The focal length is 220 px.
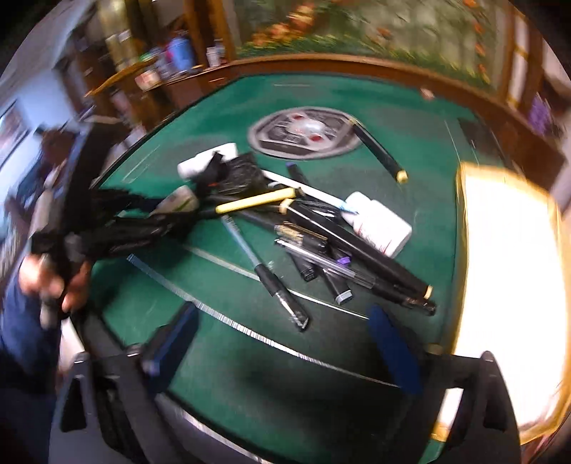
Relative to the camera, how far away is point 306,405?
0.123 metres

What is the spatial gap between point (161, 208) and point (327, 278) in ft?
0.609

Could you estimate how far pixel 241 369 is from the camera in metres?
0.144

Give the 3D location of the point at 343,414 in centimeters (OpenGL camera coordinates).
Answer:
(4.2, -12.4, -11.5)

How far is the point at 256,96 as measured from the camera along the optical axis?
1.547 ft

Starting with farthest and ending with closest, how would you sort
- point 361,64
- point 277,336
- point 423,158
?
1. point 361,64
2. point 423,158
3. point 277,336

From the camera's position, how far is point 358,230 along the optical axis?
182 millimetres

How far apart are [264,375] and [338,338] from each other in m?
0.062

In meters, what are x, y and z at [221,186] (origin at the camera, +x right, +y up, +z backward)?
(-0.067, 0.057, -0.221)

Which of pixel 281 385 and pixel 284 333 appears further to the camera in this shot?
pixel 284 333

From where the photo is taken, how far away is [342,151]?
0.913ft

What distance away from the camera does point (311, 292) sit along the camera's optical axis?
17.4 centimetres

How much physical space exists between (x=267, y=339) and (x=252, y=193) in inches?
5.40

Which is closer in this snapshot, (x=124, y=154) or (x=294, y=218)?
(x=294, y=218)

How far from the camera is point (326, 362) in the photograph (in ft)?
0.462

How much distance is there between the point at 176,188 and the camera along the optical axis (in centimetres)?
28.2

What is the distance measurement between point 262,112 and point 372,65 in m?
0.994
